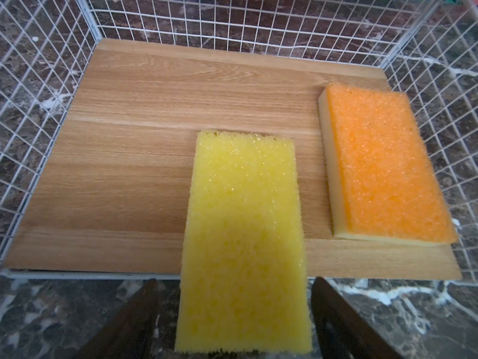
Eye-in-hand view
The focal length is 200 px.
<question>Keeping the orange sponge at (387,199) where it is, which way must the yellow sponge at (244,309) be moved to reach it, right or left?</question>
<answer>right</answer>
<question>From the camera's view, does the bottom board at (105,218) sit to the right or to the left of the orange sponge at (387,199)?</question>
<answer>left</answer>
<question>Would a 6.2 cm advance of the gripper push its fingertips past the spot where they're even with the orange sponge at (387,199)? Return a boolean.</question>
<answer>true</answer>
<question>If the gripper moves 2.8 cm straight forward, do its fingertips undershoot the position level with the bottom board at (105,218)? Return a boolean.</question>
<answer>true</answer>
<question>If the robot picked up the yellow sponge at (244,309), which way would it have to carry it in the image to reach the orange sponge at (387,199), down or up?</question>
<answer>up</answer>
<question>In this photo, which way must the bottom board at (105,218) travel vertically to reach the yellow sponge at (244,309): up or down?</question>
<answer>down</answer>
